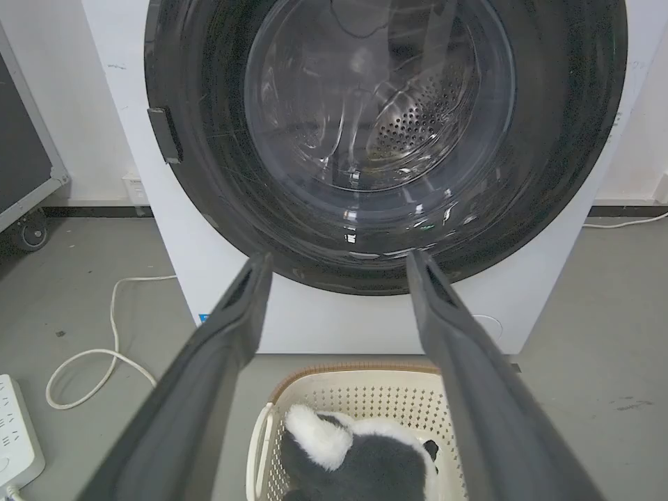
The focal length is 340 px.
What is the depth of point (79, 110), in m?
0.93
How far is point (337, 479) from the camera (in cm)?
41.5
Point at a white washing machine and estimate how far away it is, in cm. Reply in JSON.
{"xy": [337, 321], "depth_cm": 59.3}
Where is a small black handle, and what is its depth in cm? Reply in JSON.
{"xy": [165, 134], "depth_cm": 36.2}
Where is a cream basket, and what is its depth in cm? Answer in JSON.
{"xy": [358, 383], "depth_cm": 51.1}
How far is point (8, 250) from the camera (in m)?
1.02
